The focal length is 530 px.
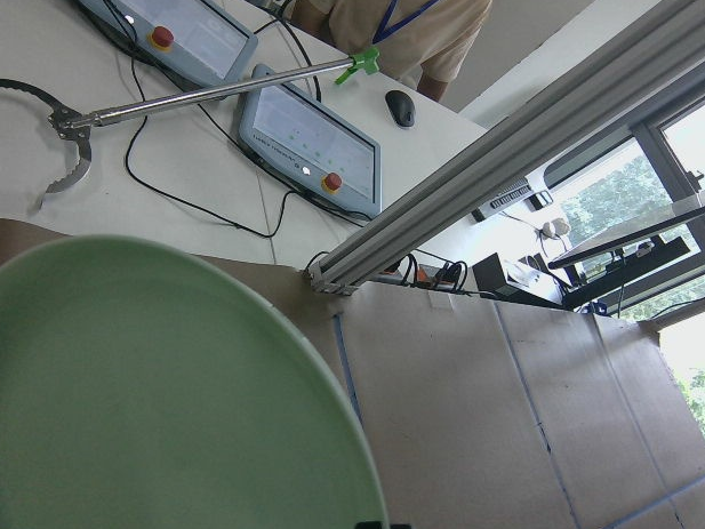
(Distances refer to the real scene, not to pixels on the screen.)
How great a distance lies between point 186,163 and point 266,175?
0.144 metres

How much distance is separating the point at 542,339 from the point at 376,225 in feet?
1.874

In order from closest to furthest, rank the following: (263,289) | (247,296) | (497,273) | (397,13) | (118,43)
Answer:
(247,296) → (263,289) → (118,43) → (497,273) → (397,13)

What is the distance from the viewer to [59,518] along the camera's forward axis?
198 millimetres

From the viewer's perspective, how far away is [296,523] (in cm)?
18.9

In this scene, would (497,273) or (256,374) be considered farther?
(497,273)

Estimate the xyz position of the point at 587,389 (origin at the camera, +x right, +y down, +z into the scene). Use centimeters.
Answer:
(46.5, 24.6, 104.9)

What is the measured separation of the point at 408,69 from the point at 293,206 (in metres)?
0.836

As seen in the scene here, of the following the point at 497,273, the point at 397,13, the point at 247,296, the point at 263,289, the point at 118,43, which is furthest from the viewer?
the point at 397,13

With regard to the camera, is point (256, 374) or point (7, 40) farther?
point (7, 40)

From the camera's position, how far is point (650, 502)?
1.004 metres

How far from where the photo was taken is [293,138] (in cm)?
92.7

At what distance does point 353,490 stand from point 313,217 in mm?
736

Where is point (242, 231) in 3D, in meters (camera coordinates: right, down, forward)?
(-0.161, -0.049, 0.779)

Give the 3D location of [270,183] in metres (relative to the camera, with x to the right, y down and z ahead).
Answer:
(-0.134, -0.132, 0.866)

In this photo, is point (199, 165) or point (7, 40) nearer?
point (7, 40)

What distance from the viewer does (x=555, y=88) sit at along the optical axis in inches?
17.77

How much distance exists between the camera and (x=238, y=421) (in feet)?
0.635

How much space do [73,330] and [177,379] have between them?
1.85 inches

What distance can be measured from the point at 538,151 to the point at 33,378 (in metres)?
0.434

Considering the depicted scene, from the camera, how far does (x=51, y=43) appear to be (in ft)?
2.260

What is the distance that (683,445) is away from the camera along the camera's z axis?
125.3 centimetres

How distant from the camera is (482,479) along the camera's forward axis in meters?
0.712
